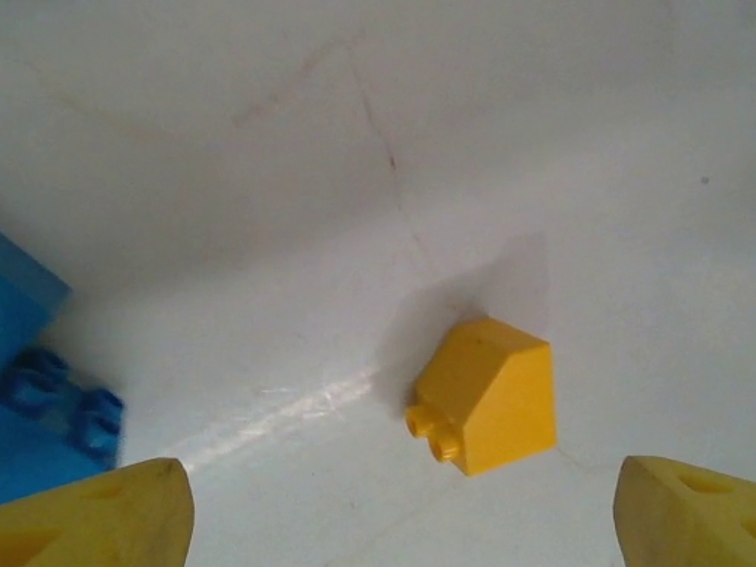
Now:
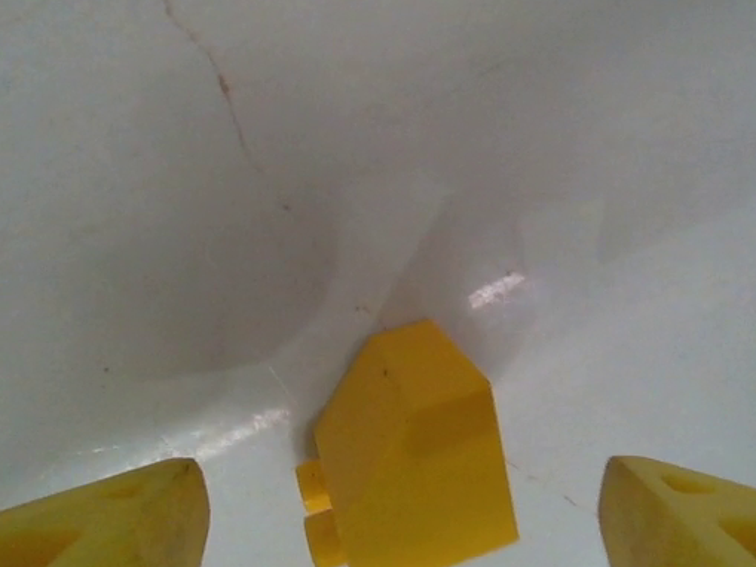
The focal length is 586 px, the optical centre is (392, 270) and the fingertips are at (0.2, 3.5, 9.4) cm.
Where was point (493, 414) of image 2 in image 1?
[549, 363]
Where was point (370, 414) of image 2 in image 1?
[470, 367]
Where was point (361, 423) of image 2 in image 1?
[464, 373]
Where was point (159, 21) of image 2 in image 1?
[363, 121]
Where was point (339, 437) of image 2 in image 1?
[444, 383]
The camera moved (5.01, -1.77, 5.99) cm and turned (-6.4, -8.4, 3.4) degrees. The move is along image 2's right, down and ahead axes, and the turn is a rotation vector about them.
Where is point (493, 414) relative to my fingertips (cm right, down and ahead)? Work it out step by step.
Match in image 1: (549, 363)
Lens distortion: small
Corrected for the turn = (549, 363) rotated by (6.4, 8.4, -3.4) degrees = (647, 287)
Shift in x = 647 − 493 = 154 px
Pixels from centre = 647 − 392 = 255 px
Depth = (focal length × move right − pixels from centre × move ahead) ÷ shift = (586 × 5.01 − 255 × 5.99) ÷ 154 = (2935.86 − 1527.45) ÷ 154 = 1408.41 ÷ 154 = 9.1 cm
Right of the camera = (x − centre x) × depth ÷ focal length = (493 − 392) × 9.1 ÷ 586 = 1.6 cm
Down from the camera = (y − centre y) × depth ÷ focal length = (414 − 270) × 9.1 ÷ 586 = 2.2 cm
Offset = (right, down, depth) − fingertips = (1.6, 2.2, 9.1) − (0.2, 3.5, 9.4) = (1.4, -1.3, -0.3) cm
Between the fingers? maybe
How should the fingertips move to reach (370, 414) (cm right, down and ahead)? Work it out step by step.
Match in image 1: (470, 367)
Lens distortion: small
Corrected for the turn = (470, 367) rotated by (6.4, 8.4, -3.4) degrees = (562, 295)
Shift in x = 562 − 370 = 192 px
Pixels from centre = 562 − 392 = 170 px
Depth = (focal length × move right − pixels from centre × move ahead) ÷ shift = (586 × 5.01 − 170 × 5.99) ÷ 192 = (2935.86 − 1018.3) ÷ 192 = 1917.56 ÷ 192 = 10.0 cm
Right of the camera = (x − centre x) × depth ÷ focal length = (370 − 392) × 10.0 ÷ 586 = -0.4 cm
Down from the camera = (y − centre y) × depth ÷ focal length = (414 − 270) × 10.0 ÷ 586 = 2.5 cm
Offset = (right, down, depth) − fingertips = (-0.4, 2.5, 10.0) − (0.2, 3.5, 9.4) = (-0.6, -1.0, 0.6) cm
Between the fingers? maybe
